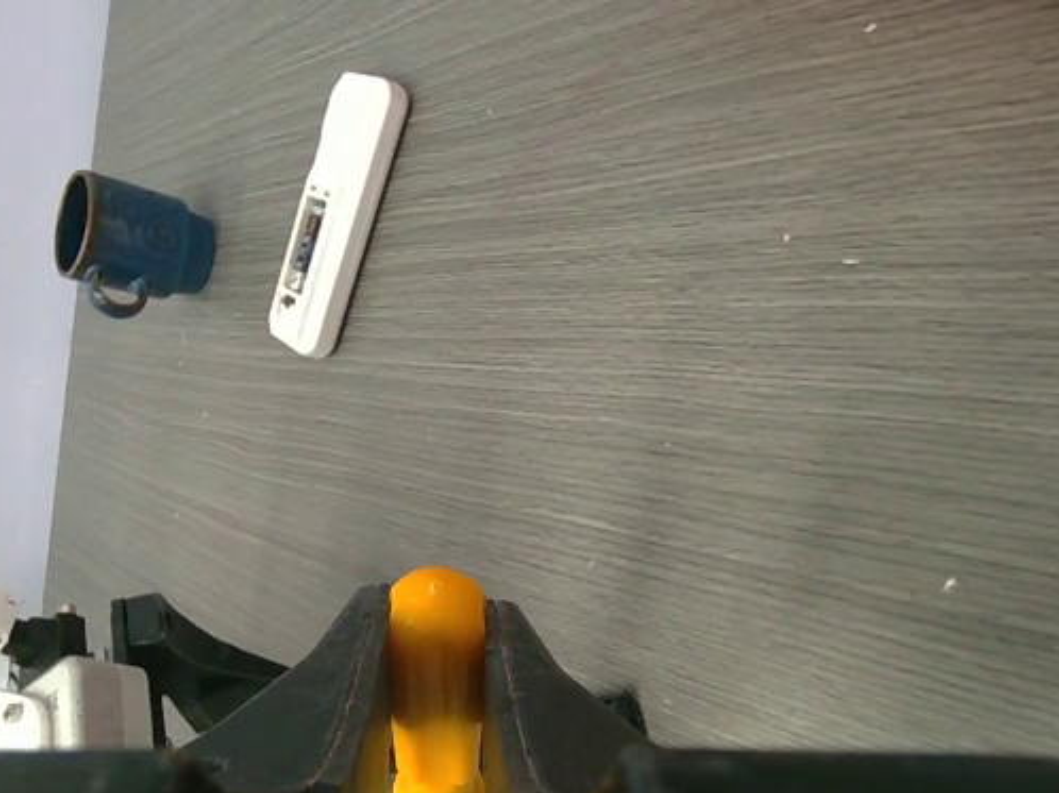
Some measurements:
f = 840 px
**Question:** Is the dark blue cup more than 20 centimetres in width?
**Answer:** No

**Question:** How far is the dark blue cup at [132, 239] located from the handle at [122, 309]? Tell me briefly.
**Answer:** distance from the dark blue cup at [132, 239] to the handle at [122, 309] is roughly 4.1 centimetres

